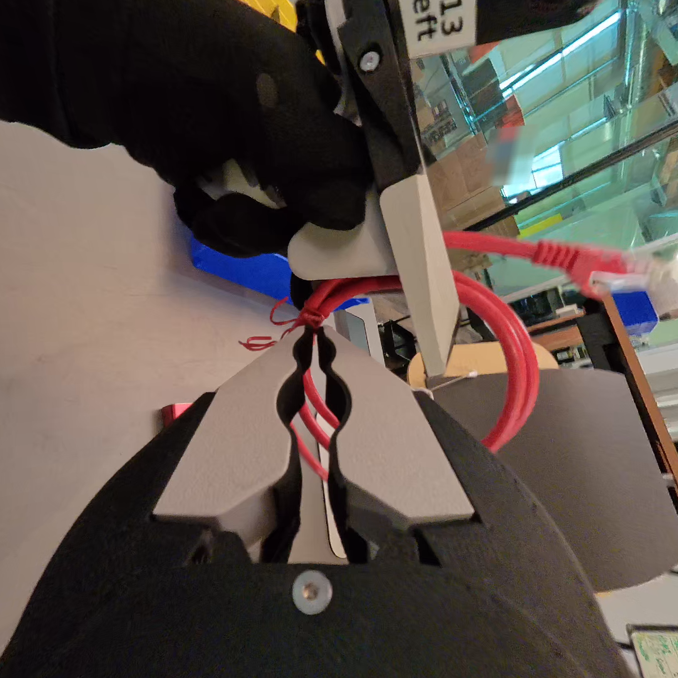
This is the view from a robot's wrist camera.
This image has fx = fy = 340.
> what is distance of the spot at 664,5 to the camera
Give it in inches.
I'd estimate 154.2 in.
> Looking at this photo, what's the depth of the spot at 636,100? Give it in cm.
That's 436.6 cm.
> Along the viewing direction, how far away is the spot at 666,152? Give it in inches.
Around 161.2 in.
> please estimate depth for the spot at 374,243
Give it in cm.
12.6 cm, roughly.
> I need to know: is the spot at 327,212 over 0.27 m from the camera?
no
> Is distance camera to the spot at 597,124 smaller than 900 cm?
yes
